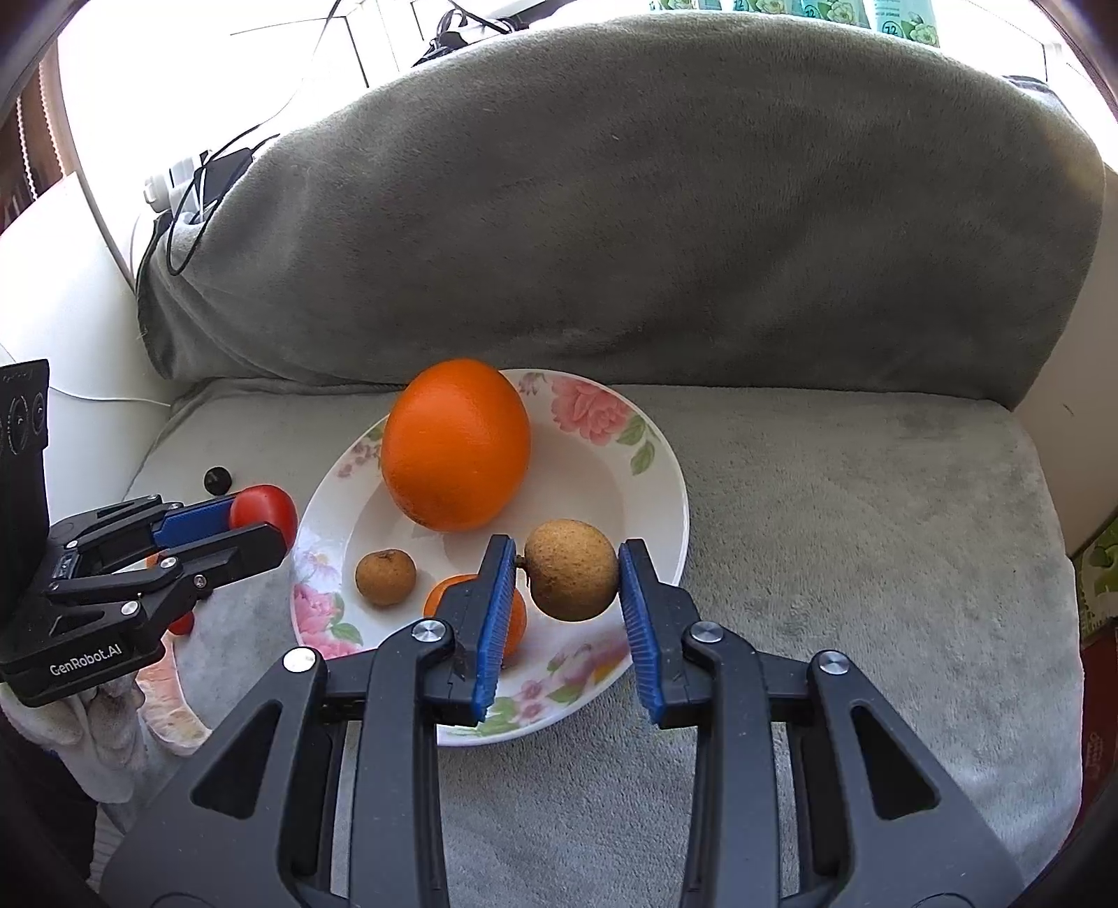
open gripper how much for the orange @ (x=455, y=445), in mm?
64 mm wide.
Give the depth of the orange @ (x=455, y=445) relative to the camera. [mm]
About 162 mm.
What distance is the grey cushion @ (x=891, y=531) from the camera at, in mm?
147 mm.
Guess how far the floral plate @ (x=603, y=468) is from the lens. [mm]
It's about 189 mm away.
